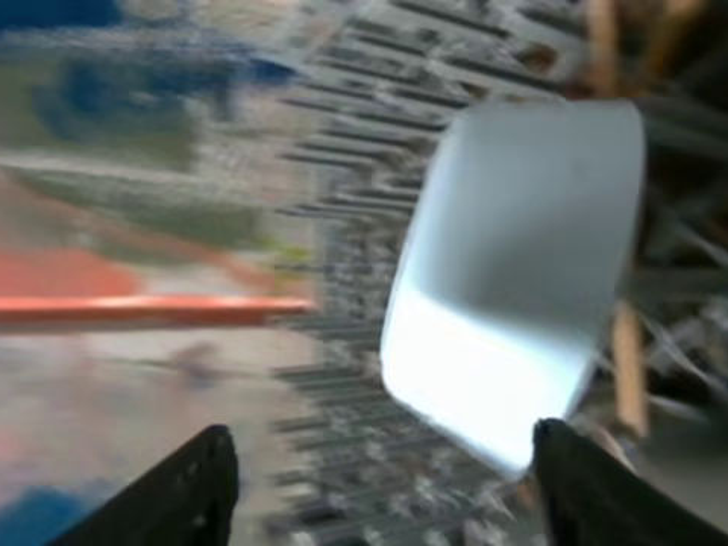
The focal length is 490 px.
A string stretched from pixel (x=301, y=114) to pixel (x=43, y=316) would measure 14.2 inches.
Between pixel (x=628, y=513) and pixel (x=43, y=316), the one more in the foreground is pixel (x=628, y=513).
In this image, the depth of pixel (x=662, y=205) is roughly 8.3 inches.
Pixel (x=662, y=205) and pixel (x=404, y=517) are 12.2 inches apart.
